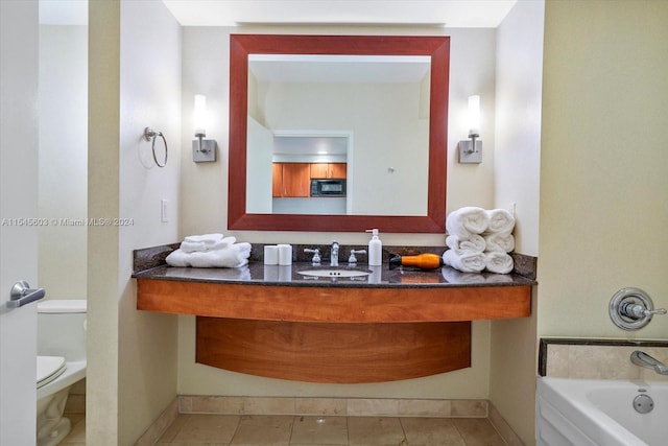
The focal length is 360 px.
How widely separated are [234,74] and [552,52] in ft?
5.36

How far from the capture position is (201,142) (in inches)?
81.4

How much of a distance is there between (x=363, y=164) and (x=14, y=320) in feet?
5.41

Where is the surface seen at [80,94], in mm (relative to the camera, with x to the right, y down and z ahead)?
(-1480, -750, 2102)

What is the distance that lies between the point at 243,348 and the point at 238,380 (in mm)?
220

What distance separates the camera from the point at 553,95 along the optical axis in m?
1.58

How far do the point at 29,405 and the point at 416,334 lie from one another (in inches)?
66.4

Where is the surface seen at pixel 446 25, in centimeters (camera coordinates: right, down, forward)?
(65, -114, 207)

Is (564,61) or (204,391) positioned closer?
(564,61)

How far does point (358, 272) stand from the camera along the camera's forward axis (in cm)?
185

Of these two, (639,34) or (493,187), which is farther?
(493,187)

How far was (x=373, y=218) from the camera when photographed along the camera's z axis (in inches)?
82.7

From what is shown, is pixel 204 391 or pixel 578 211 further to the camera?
pixel 204 391

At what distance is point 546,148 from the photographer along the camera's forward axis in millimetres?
1587

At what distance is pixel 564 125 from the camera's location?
62.3 inches

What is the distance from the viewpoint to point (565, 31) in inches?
62.2

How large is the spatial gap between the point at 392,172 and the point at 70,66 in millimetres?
1985

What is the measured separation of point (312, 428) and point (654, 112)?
2.24 metres

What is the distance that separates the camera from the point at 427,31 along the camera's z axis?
2092 mm

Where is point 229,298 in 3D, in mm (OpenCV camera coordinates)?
(-454, 325, 1556)

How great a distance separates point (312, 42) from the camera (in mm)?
2088
